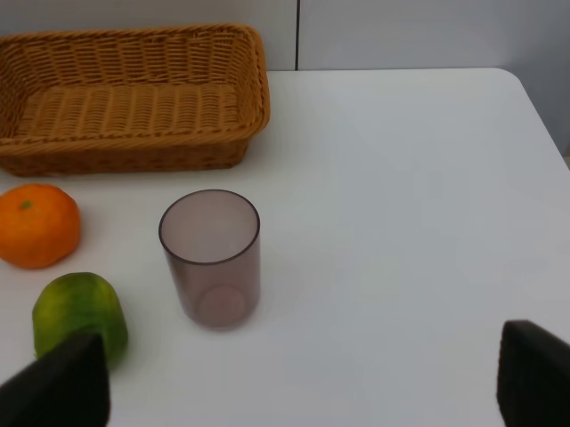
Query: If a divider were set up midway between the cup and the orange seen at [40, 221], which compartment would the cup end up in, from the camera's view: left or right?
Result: right
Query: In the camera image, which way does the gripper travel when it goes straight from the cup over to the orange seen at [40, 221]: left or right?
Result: left
